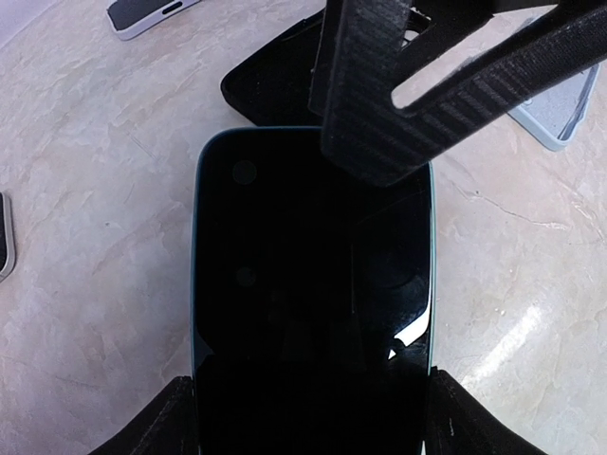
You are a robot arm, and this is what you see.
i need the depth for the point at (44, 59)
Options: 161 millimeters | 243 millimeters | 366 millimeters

243 millimeters

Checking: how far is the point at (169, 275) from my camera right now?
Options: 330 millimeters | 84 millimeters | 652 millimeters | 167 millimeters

167 millimeters

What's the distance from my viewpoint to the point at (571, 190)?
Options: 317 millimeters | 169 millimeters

169 millimeters

